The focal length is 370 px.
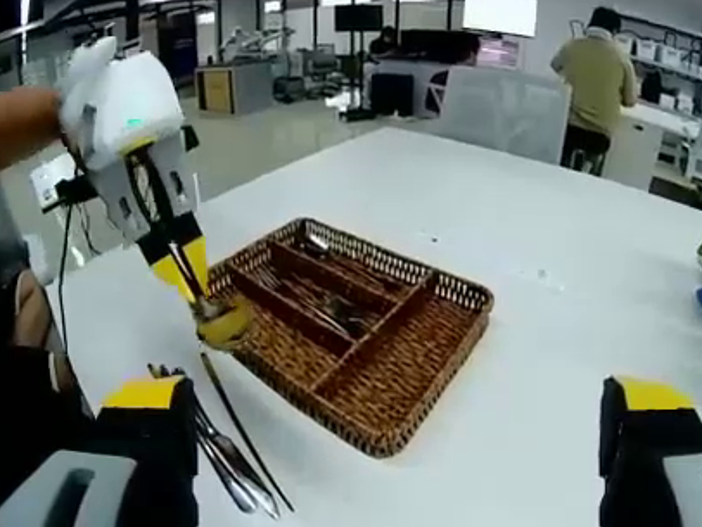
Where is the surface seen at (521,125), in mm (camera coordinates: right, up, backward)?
(532, 432, -1001)

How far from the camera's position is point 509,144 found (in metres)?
1.04

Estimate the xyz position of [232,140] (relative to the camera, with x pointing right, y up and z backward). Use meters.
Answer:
(-1.380, 1.365, -3.862)

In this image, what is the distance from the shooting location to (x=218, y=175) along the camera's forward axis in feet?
10.02

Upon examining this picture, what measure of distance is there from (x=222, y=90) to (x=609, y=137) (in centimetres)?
491.4

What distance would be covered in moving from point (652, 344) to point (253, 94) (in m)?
5.54

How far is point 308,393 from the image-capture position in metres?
0.34

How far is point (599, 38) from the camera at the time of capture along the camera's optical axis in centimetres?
146.0

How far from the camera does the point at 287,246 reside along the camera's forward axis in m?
0.61

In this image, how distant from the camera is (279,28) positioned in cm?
526.5

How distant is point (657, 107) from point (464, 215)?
184.41 inches

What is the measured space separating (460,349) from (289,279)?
28.4 cm

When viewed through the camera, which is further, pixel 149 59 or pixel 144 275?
pixel 144 275

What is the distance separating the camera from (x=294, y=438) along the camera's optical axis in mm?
351

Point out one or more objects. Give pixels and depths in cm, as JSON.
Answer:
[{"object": "basket", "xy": [398, 370], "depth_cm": 41.4}, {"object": "loose cutlery", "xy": [232, 469], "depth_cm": 31.7}]

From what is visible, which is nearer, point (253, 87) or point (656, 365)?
point (656, 365)

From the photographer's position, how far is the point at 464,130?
1.13 meters

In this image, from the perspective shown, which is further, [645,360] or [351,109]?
[351,109]
